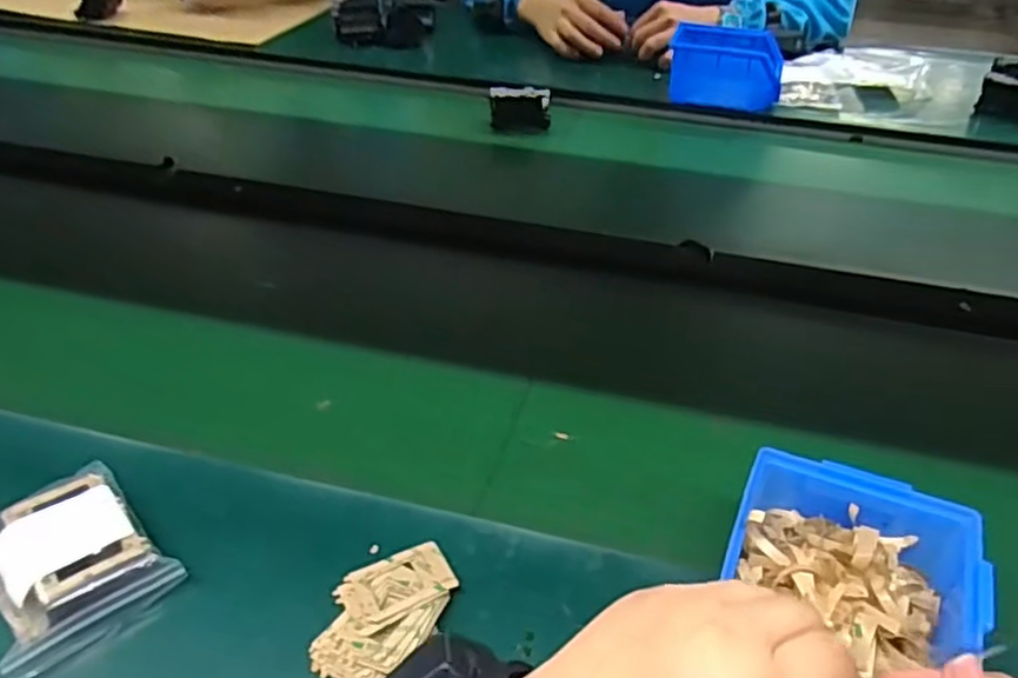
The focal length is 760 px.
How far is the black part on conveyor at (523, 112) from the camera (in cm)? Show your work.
Opposite edges: (489, 108), (549, 108)
Actual size: about 6.9 cm
Size in pixels = 549 - 489 = 60 px
Depth = focal length * actual size / size in pixels = 760 * 6.9 / 60 = 87.4 cm
